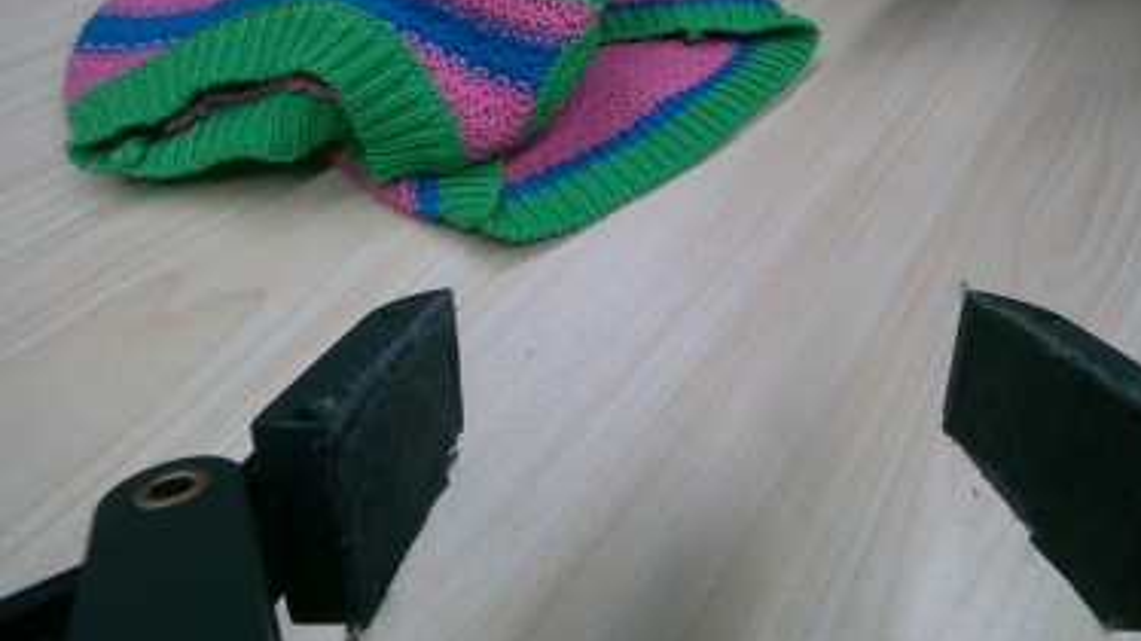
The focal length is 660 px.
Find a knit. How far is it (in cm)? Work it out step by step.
Position in the image: (520, 68)
Opposite edges: (68, 80), (791, 80)
Size in pixels = 791 − 68 = 723 px
Actual size ≈ 21.7 cm
Depth = focal length × actual size / size in pixels = 660 × 21.7 / 723 = 19.8 cm
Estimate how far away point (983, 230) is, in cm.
19.8
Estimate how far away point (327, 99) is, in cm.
17.6
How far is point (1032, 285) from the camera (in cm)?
18.6
